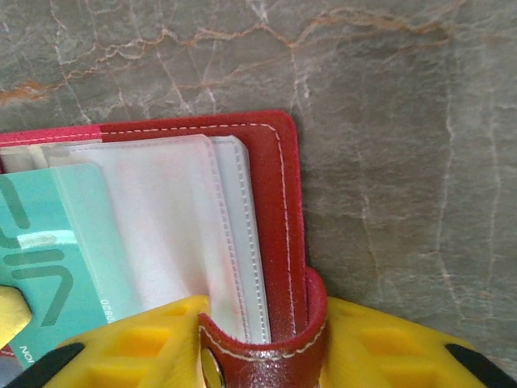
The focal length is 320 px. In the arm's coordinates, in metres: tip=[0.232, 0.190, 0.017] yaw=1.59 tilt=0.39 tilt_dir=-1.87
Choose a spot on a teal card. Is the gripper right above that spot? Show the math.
Teal card: at (61, 250)
Where the gripper would land: (263, 310)
Error right in the image ≈ -0.065 m
Error up in the image ≈ 0.013 m
Image right, in the arm's axes = (cos(yaw), sin(yaw)) = (cos(1.59), sin(1.59)) = (-0.019, 1.000)
Image up, in the arm's axes = (-sin(yaw), cos(yaw)) = (-1.000, -0.019)
Move = error right * image right + error up * image up = -0.065 * (-0.019, 1.000) + 0.013 * (-1.000, -0.019) = (-0.012, -0.065) m
Goal = tip + move = (0.232, 0.190) + (-0.012, -0.065) = (0.220, 0.125) m
Distance to move = sqrt((-0.012)^2 + (-0.065)^2) = 0.066 m
Lined up (within 0.02 m)? 0.066 >= 0.02, so no
